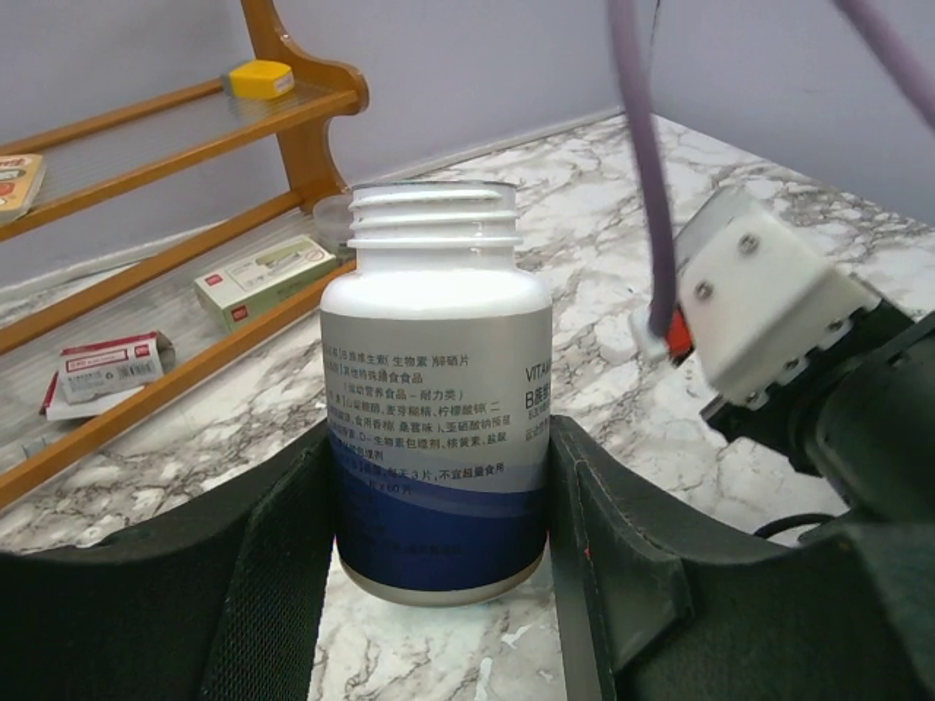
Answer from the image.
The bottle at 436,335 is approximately 4.6 cm in width.
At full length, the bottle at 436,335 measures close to 8.3 cm.
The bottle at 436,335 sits 10.4 cm from the camera.
